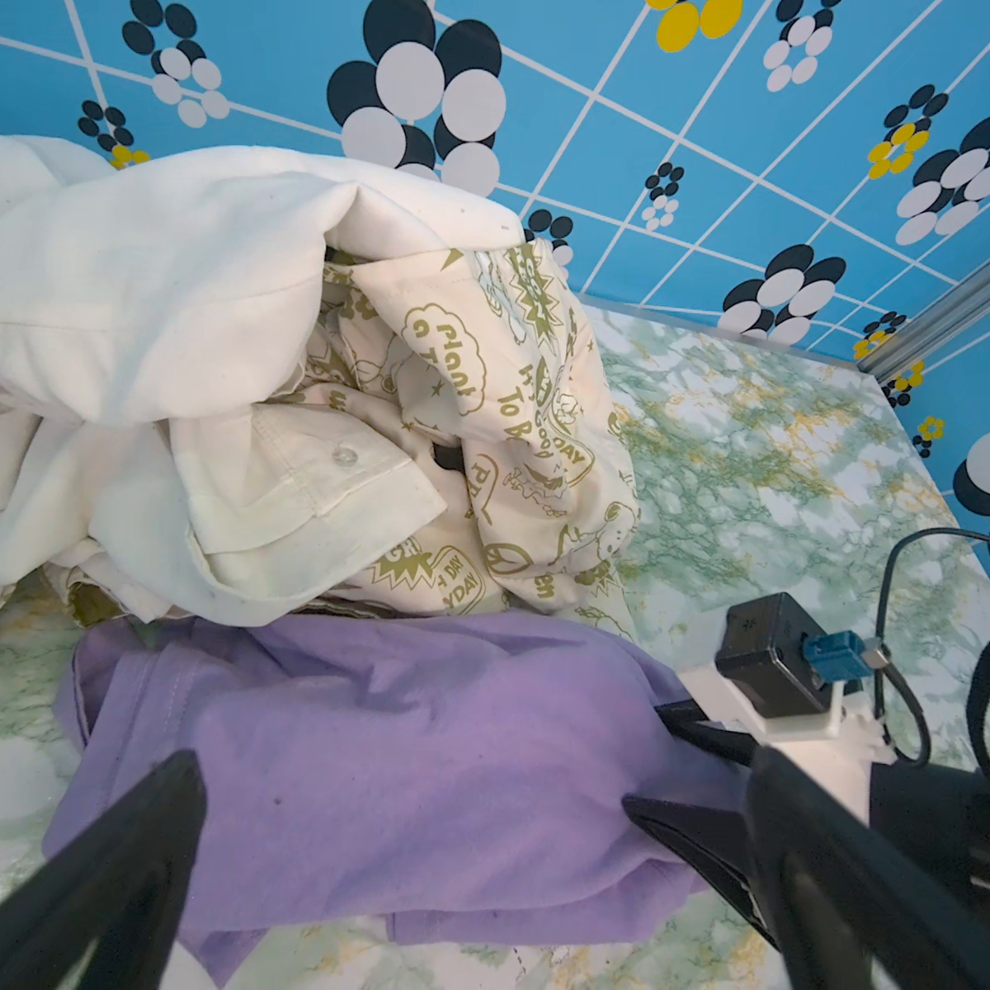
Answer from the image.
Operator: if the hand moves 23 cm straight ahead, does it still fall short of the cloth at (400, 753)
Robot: no
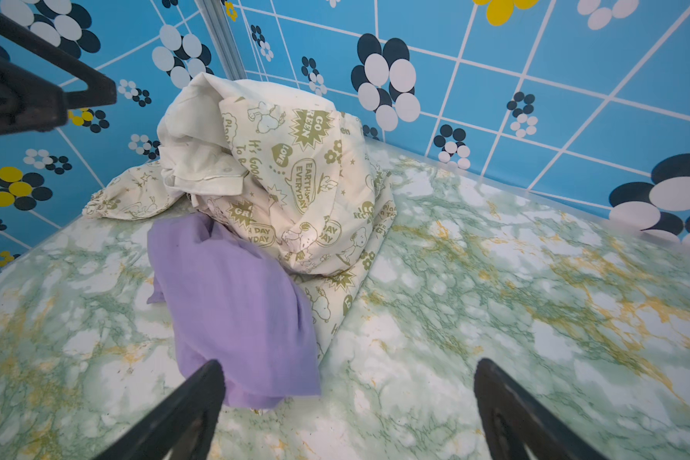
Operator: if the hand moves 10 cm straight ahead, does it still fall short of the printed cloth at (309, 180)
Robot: yes
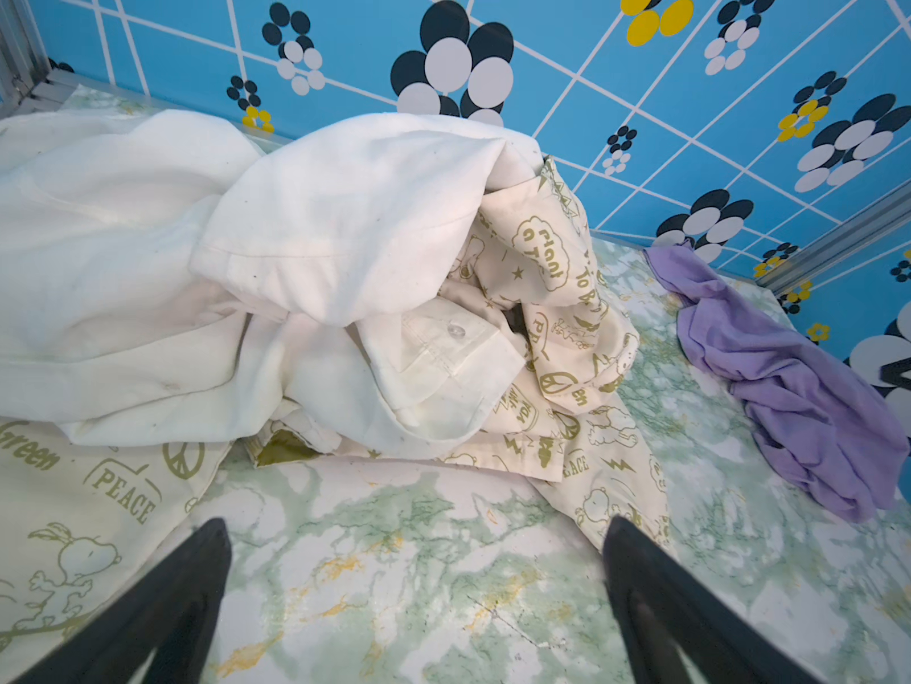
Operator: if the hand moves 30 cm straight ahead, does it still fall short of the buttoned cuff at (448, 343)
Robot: no
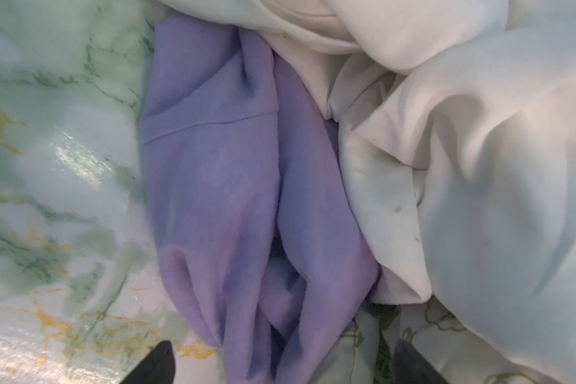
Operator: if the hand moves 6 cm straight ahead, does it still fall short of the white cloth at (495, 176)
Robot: no
